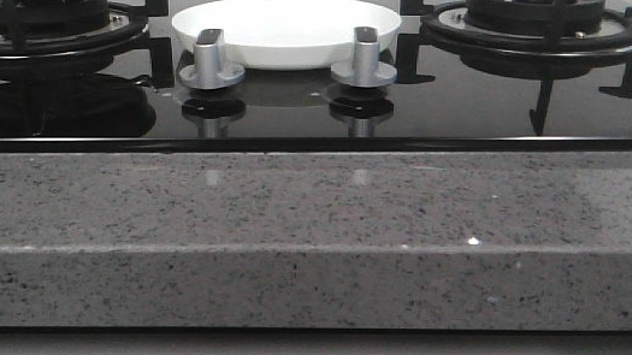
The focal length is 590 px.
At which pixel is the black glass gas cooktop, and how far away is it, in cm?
(212, 106), 36.0 cm
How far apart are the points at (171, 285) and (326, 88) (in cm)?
21.4
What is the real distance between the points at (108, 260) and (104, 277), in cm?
0.9
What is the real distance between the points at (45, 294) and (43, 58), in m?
0.26
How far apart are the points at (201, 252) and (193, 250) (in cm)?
0.3
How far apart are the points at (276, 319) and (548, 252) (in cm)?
11.2
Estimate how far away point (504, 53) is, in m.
0.46
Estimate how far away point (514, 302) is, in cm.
24.0
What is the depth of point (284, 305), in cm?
24.2
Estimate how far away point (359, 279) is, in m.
0.24
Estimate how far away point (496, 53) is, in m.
0.46
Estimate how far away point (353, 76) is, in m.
0.35
